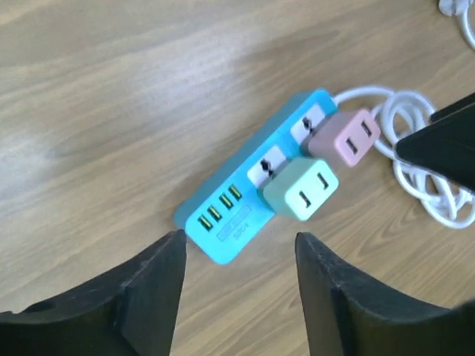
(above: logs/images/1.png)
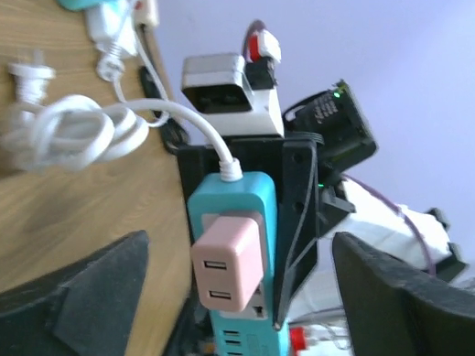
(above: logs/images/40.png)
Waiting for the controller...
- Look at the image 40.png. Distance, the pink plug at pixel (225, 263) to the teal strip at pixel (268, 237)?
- The distance is about 1.8 in.
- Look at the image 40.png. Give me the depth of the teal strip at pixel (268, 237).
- About 8.5 in.
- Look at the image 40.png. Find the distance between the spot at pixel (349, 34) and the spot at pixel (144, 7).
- About 16.0 in.
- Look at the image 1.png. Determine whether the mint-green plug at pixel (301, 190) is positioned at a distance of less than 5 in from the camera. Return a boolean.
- false
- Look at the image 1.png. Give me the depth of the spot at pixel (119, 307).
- The camera is 3.2 in from the spot at pixel (119, 307).
